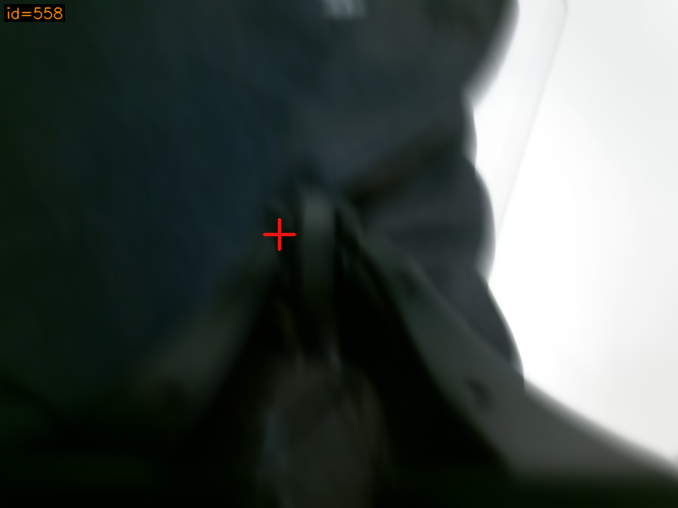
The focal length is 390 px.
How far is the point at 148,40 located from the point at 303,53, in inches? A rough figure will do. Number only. 4
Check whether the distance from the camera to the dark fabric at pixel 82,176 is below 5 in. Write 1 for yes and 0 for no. 0
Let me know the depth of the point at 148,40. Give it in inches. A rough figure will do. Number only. 8
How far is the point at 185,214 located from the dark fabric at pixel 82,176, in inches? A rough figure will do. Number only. 3
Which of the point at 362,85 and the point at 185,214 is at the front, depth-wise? point at 362,85
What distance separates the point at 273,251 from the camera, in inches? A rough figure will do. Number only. 4
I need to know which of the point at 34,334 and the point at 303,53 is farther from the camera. point at 34,334
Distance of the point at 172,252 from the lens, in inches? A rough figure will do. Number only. 8
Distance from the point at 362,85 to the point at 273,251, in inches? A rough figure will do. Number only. 4
